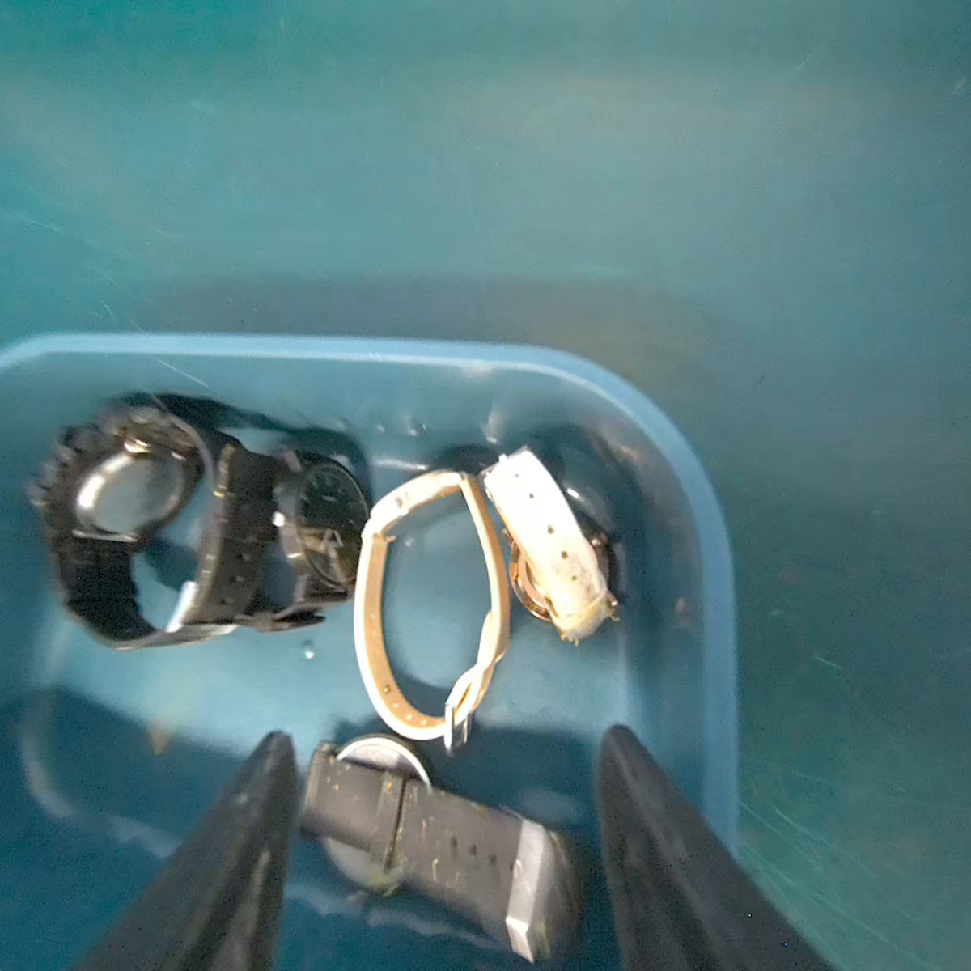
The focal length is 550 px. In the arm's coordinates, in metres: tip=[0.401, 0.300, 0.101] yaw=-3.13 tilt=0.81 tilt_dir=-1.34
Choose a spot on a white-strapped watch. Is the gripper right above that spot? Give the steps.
White-strapped watch: at (421, 726)
Where the gripper would land: (493, 728)
Offset right in the image ≈ -0.021 m
Offset up in the image ≈ 0.001 m
Image right, in the arm's axes = (cos(yaw), sin(yaw)) = (cos(-3.13), sin(-3.13)) = (-1.000, -0.012)
Image up, in the arm's axes = (-sin(yaw), cos(yaw)) = (0.012, -1.000)
Move = offset right × image right + offset up × image up = -0.021 × (-1.000, -0.012) + 0.001 × (0.012, -1.000) = (0.021, -0.001) m
New position = tip + move = (0.401, 0.300) + (0.021, -0.001) = (0.422, 0.299) m
Length of the move = √(0.021² + (-0.001)²) = 0.021 m
Lined up (within 0.02 m)? 0.021 ≥ 0.02, so no
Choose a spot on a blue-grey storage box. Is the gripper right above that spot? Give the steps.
Blue-grey storage box: at (16, 760)
Where the gripper would land: (493, 728)
Offset right in the image ≈ -0.170 m
Offset up in the image ≈ -0.013 m
Image right, in the arm's axes = (cos(yaw), sin(yaw)) = (cos(-3.13), sin(-3.13)) = (-1.000, -0.012)
Image up, in the arm's axes = (-sin(yaw), cos(yaw)) = (0.012, -1.000)
Move = offset right × image right + offset up × image up = -0.170 × (-1.000, -0.012) + (-0.013) × (0.012, -1.000) = (0.170, 0.015) m
New position = tip + move = (0.401, 0.300) + (0.170, 0.015) = (0.571, 0.315) m
Length of the move = √(0.170² + 0.015²) = 0.171 m
Lined up (within 0.02 m)? 0.171 ≥ 0.02, so no
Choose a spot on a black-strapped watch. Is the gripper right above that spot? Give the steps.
Black-strapped watch: at (146, 453)
Where the gripper would land: (493, 728)
Offset right in the image ≈ -0.109 m
Offset up in the image ≈ 0.080 m
Image right, in the arm's axes = (cos(yaw), sin(yaw)) = (cos(-3.13), sin(-3.13)) = (-1.000, -0.012)
Image up, in the arm's axes = (-sin(yaw), cos(yaw)) = (0.012, -1.000)
Move = offset right × image right + offset up × image up = -0.109 × (-1.000, -0.012) + 0.080 × (0.012, -1.000) = (0.110, -0.079) m
New position = tip + move = (0.401, 0.300) + (0.110, -0.079) = (0.511, 0.221) m
Length of the move = √(0.110² + (-0.079)²) = 0.135 m
Lined up (within 0.02 m)? 0.135 ≥ 0.02, so no
